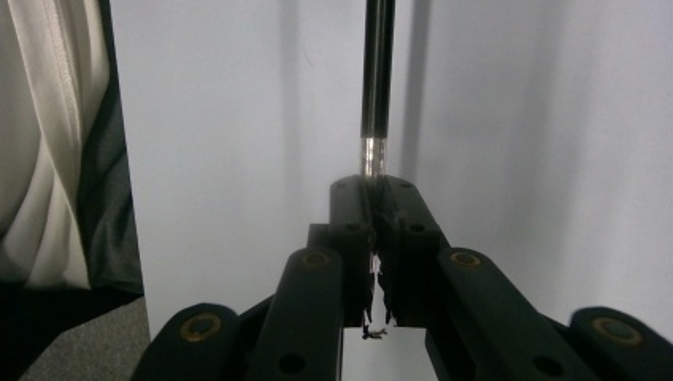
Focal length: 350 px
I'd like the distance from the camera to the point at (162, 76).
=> 165 millimetres
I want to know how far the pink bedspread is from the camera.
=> pink bedspread not visible
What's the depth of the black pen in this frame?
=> 80 millimetres
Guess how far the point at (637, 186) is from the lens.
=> 168 millimetres
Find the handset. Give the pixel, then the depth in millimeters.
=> handset not visible
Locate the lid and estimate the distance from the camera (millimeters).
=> no lid in this image
